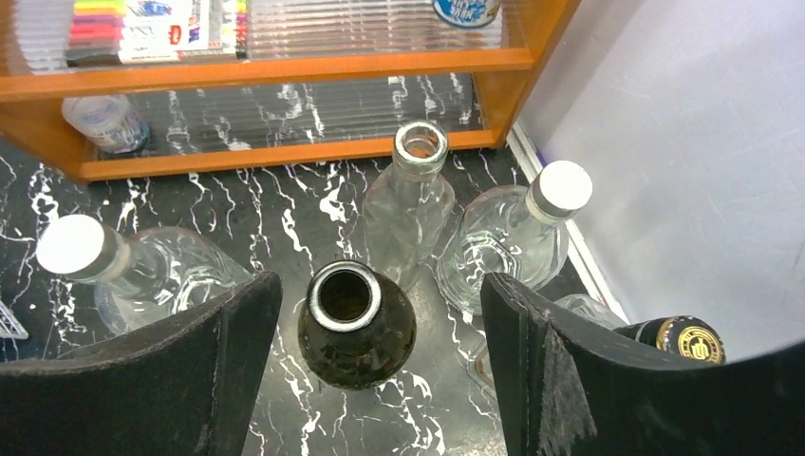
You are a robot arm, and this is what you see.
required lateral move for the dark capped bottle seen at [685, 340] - Right.
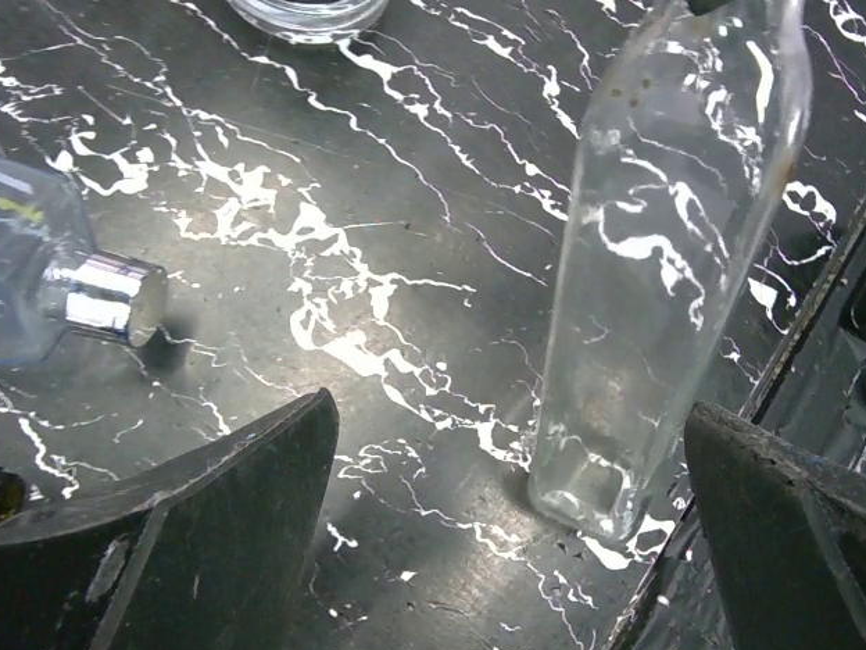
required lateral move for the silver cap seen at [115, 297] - Left.
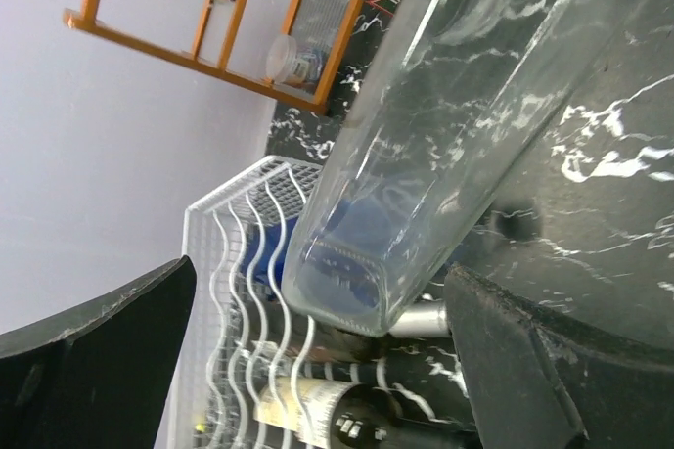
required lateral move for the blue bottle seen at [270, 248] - Left.
